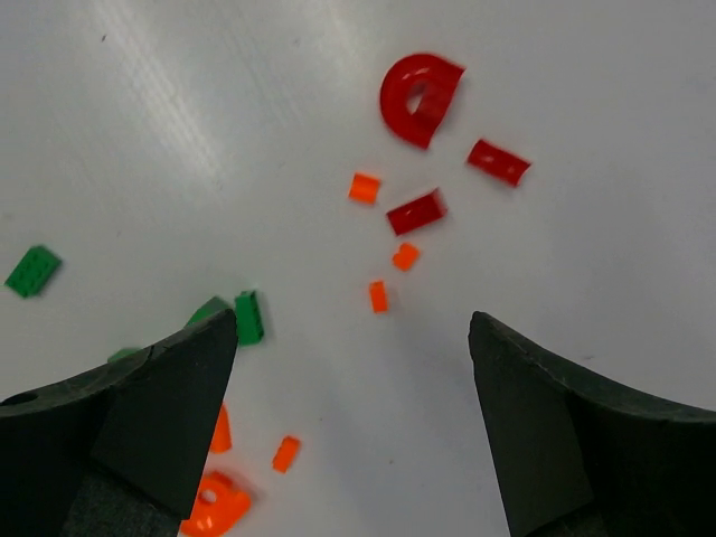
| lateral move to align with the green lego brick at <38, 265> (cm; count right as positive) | -19.9 |
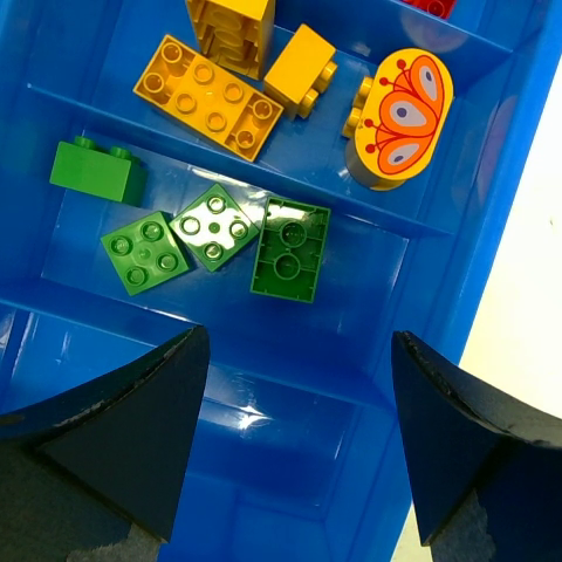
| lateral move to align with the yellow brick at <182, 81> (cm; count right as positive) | -5.9 |
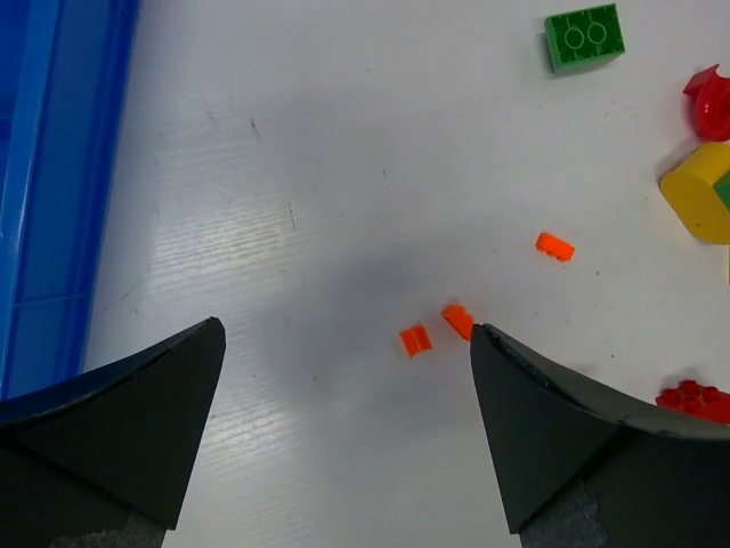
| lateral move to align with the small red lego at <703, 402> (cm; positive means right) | +23.4 |
